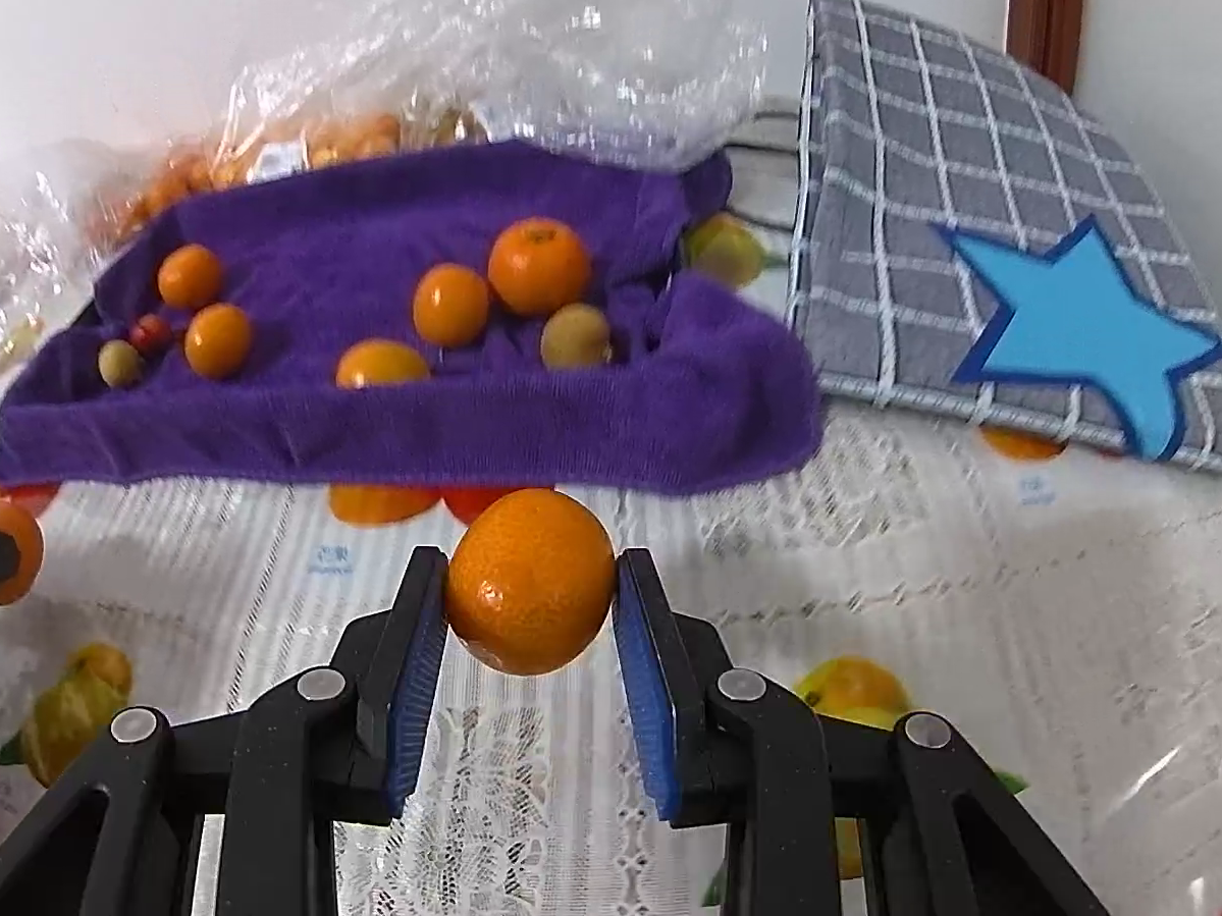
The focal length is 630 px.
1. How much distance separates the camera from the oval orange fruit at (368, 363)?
21.9 cm, roughly.
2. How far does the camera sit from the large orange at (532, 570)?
Roughly 10.6 cm.
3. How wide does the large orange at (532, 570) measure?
Close to 3.0 cm.
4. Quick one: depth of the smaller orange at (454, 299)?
That's 24.7 cm.
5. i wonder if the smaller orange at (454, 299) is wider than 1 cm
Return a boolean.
True
